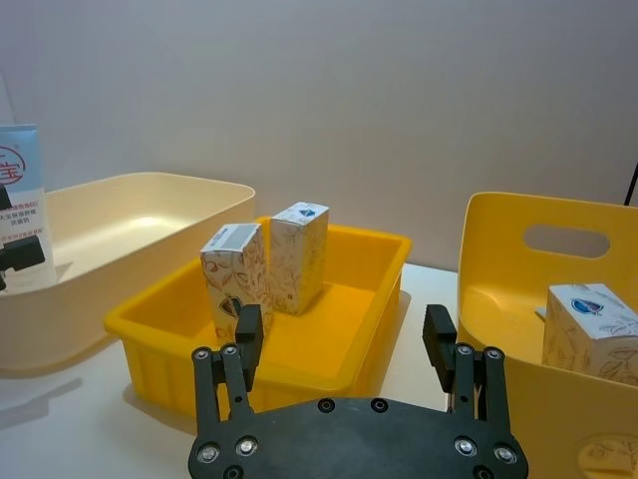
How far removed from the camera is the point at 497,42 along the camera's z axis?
39.8 centimetres

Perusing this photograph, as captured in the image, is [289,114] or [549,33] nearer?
[549,33]

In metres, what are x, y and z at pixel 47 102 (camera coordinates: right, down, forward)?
(-0.480, -0.240, 0.680)

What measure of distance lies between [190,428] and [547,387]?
0.745ft

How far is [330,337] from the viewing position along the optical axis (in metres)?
0.367

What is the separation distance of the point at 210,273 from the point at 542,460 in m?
0.236

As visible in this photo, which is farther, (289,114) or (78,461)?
(289,114)

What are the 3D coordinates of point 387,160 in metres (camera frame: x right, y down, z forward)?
(0.082, -0.098, 0.485)

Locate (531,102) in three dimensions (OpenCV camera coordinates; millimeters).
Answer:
(220, -143, 406)

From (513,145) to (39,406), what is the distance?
0.497 metres

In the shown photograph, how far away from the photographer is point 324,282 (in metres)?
0.459

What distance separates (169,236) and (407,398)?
26.4cm

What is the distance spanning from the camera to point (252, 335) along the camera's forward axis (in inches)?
6.19

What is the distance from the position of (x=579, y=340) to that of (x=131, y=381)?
1.045 feet

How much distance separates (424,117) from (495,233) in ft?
0.505

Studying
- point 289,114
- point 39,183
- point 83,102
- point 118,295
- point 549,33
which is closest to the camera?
point 118,295

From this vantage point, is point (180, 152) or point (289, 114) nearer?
point (289, 114)

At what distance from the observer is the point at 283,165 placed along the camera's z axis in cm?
54.2

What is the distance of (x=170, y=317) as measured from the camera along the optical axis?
0.322 m

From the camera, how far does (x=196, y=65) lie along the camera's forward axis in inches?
21.10

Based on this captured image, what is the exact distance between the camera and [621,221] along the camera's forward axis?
38.0 centimetres

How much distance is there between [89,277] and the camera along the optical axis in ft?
1.036

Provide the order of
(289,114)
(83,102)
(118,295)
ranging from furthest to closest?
(83,102) > (289,114) > (118,295)
